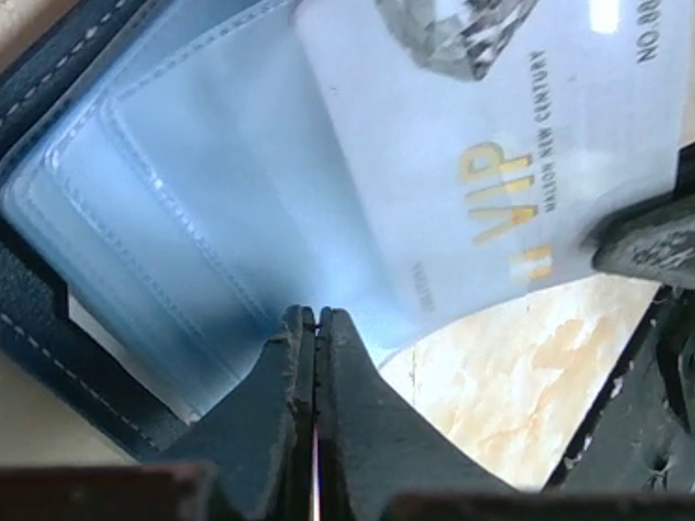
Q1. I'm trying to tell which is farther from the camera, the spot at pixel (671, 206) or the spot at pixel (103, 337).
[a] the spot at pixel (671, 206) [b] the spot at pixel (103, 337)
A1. [a] the spot at pixel (671, 206)

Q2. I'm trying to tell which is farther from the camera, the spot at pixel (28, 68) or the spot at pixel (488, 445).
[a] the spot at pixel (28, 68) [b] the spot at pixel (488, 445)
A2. [b] the spot at pixel (488, 445)

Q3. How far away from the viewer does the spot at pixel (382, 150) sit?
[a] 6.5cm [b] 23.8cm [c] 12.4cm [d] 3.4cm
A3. [c] 12.4cm

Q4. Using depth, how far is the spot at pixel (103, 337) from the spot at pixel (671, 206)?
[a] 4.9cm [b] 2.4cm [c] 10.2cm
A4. [c] 10.2cm

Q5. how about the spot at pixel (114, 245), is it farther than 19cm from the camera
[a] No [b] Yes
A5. [a] No

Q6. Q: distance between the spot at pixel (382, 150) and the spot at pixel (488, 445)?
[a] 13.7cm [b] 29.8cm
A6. [a] 13.7cm

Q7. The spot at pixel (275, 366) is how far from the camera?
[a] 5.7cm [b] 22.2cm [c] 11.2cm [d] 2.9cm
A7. [c] 11.2cm

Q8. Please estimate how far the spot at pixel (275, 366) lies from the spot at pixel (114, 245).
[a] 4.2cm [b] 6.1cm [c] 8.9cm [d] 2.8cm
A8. [d] 2.8cm

